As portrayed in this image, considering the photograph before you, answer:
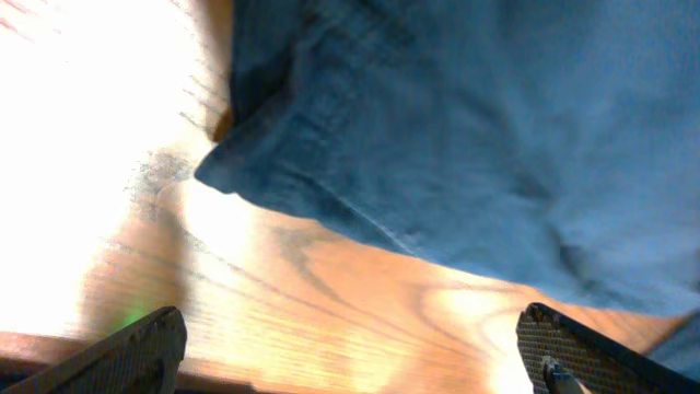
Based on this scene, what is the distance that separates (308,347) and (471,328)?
148mm

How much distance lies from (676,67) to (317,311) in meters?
0.250

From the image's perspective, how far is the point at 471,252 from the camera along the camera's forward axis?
238 mm

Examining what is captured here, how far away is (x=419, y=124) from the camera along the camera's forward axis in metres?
0.172

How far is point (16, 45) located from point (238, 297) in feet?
0.519

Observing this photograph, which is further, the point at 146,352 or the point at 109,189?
the point at 109,189

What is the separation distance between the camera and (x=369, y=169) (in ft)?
0.590

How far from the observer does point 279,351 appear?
0.883 feet

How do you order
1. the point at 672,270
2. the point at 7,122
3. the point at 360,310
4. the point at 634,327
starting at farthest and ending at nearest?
1. the point at 634,327
2. the point at 672,270
3. the point at 360,310
4. the point at 7,122

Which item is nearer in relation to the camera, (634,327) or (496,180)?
(496,180)

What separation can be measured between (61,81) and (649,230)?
37.0cm

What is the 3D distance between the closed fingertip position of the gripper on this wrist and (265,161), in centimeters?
9.0

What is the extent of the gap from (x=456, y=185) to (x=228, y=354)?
0.652 ft

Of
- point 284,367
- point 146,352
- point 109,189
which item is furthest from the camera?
point 284,367

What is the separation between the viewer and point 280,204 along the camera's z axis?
178mm

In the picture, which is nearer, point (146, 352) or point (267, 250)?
point (146, 352)

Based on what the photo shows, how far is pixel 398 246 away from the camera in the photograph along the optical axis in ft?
0.711

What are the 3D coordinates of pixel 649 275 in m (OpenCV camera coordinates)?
(0.272, 0.071, 0.322)

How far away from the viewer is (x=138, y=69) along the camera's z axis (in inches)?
5.11

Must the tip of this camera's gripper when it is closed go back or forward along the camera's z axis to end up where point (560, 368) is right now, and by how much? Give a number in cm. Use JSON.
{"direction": "back", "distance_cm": 2.0}

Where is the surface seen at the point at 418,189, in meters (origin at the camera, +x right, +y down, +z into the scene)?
(0.036, -0.004, 0.195)

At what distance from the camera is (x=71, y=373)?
0.202 feet

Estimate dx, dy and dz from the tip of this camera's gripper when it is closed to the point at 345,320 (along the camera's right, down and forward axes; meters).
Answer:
(-0.004, 0.057, 0.168)

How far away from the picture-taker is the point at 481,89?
0.549ft

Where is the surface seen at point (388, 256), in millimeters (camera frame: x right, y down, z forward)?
(24, 38, 230)

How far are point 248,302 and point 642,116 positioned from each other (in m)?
0.258

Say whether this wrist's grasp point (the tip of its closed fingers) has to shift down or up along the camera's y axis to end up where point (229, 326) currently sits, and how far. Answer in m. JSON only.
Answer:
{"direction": "down", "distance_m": 0.053}
